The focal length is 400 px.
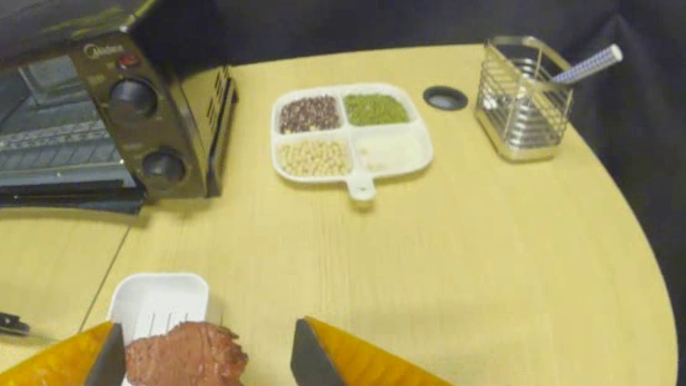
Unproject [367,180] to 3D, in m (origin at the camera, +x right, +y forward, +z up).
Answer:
(0.023, 0.362, 0.012)

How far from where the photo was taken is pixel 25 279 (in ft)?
0.956

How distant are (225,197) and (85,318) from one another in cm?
18.7

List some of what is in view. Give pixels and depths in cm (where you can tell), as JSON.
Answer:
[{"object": "steak", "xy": [192, 376]}, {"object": "white tray", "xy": [163, 302], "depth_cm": 26.8}, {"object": "open toaster oven", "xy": [62, 119], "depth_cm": 41.7}]

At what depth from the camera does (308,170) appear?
0.381m

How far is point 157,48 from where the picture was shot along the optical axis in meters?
0.246

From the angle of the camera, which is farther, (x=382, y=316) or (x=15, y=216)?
(x=15, y=216)

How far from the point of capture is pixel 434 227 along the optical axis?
1.132ft

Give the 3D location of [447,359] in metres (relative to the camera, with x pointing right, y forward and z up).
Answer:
(0.086, 0.259, -0.135)

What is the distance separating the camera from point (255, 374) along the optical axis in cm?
25.2

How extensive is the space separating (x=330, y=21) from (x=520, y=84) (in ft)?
1.304

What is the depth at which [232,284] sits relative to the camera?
308 millimetres

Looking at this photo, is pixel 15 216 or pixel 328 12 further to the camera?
pixel 328 12

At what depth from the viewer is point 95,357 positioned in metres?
0.099

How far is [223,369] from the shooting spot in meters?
0.168

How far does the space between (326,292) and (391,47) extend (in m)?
0.549

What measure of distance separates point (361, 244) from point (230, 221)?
0.121 m

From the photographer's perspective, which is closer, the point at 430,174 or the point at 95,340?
the point at 95,340
